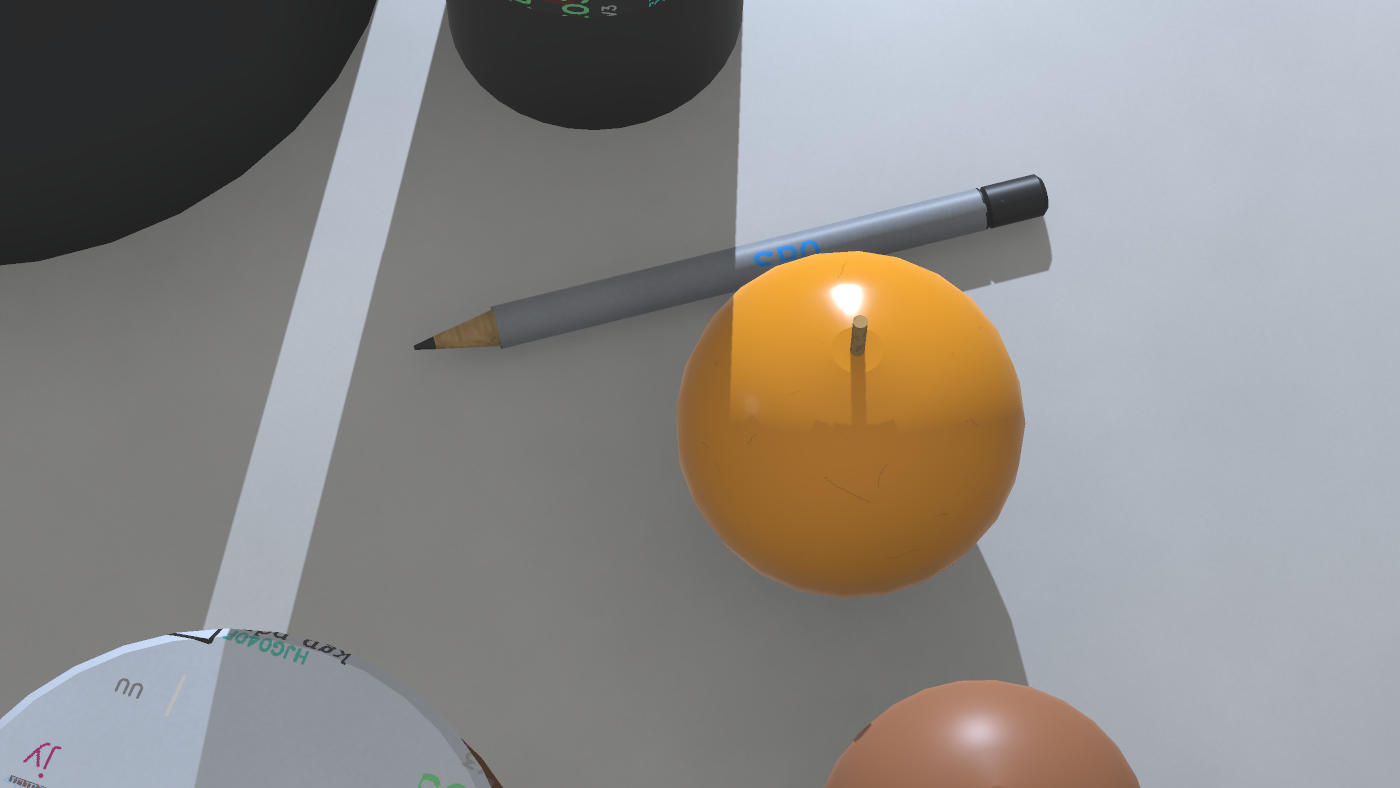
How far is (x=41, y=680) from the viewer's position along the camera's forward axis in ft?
1.810

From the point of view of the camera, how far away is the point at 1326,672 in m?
0.553

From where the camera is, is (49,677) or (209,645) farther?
(49,677)

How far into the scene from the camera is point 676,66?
593 mm

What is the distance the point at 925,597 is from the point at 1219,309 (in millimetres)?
84

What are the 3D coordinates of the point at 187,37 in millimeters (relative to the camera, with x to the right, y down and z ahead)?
(-92, -64, 550)

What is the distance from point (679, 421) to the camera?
1.765 feet

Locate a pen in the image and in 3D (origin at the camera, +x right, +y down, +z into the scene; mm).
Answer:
(744,265), at (8, -25, 582)

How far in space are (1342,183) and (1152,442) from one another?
7.0cm

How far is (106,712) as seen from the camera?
40.1 centimetres

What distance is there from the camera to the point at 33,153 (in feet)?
1.827

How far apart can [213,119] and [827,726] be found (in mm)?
163

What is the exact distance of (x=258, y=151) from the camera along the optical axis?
0.598 meters

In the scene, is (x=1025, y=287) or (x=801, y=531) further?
(x=1025, y=287)

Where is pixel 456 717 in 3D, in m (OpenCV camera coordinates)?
(-0.044, 0.058, 0.549)

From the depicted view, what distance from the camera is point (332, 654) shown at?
40.5 cm

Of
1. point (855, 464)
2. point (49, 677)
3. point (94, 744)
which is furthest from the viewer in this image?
point (49, 677)
